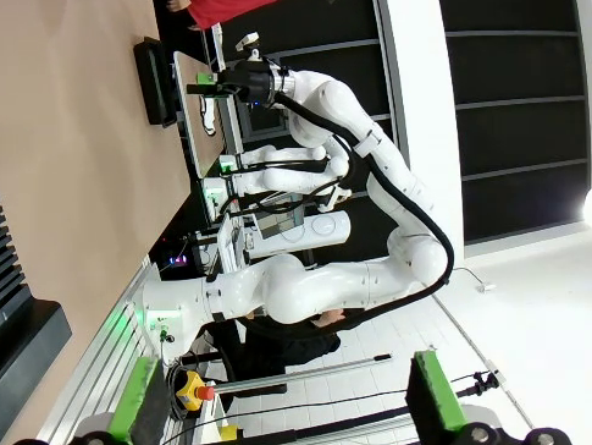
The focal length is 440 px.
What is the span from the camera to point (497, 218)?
5305 mm

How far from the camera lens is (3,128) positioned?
322mm

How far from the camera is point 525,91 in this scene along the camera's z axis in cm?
480.9

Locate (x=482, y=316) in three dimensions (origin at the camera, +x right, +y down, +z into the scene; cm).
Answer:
(191.3, 94.1, 418.3)

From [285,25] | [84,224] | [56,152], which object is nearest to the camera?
[56,152]

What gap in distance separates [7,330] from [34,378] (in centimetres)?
3.8

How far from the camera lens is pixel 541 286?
4393mm

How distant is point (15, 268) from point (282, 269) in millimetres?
749

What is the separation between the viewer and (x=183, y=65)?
77.48 inches

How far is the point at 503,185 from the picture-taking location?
16.950 feet

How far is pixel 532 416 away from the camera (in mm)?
2855

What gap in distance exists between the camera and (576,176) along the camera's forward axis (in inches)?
206.43

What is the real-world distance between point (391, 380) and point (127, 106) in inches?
142.05

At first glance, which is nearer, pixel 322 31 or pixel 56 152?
pixel 56 152

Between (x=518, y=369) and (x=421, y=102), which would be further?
(x=421, y=102)

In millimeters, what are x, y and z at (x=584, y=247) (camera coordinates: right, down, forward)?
(3732, 291, 4888)

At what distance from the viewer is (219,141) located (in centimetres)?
270.7

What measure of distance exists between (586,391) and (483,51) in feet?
12.447

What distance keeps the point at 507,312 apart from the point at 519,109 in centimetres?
249.7

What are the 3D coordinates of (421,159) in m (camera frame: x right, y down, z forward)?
(1.395, -0.704, 4.757)

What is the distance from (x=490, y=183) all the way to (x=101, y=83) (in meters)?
5.309

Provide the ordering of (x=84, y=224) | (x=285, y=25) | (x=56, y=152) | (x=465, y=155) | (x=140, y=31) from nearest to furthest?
(x=56, y=152), (x=84, y=224), (x=140, y=31), (x=285, y=25), (x=465, y=155)

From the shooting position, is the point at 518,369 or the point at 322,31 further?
the point at 322,31
